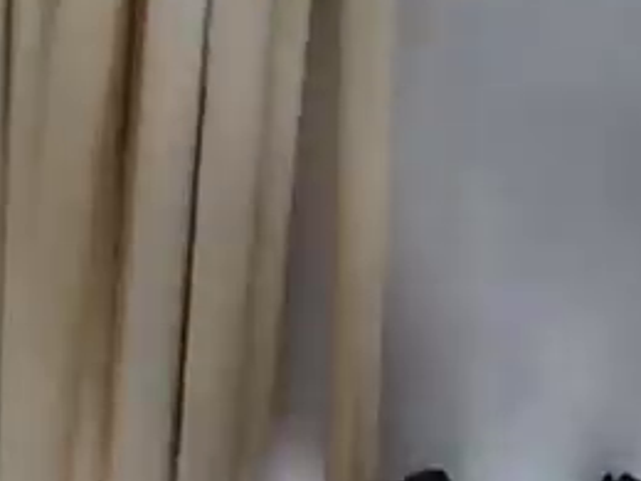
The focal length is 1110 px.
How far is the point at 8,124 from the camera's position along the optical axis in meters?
0.12

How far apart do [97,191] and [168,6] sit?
0.069 feet

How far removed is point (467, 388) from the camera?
0.422ft

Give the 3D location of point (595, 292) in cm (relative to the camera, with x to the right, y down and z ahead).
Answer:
(3.1, 0.6, 12.5)

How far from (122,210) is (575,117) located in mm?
51

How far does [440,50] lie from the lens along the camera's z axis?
0.12 meters

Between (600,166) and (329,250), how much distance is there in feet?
0.10

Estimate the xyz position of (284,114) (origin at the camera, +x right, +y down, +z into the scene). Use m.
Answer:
(-0.004, -0.013, 0.122)

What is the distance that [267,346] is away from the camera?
0.418ft

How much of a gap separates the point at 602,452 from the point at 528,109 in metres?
0.04

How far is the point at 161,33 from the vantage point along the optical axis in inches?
4.74

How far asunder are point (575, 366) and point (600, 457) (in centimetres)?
1.2

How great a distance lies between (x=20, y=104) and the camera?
0.405 ft

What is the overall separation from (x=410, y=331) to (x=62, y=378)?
1.52 inches

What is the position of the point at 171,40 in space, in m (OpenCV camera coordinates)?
(-0.015, -0.020, 0.120)

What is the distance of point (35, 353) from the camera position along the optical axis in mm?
128

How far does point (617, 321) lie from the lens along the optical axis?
0.411 feet

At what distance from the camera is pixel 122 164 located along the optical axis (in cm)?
12.7
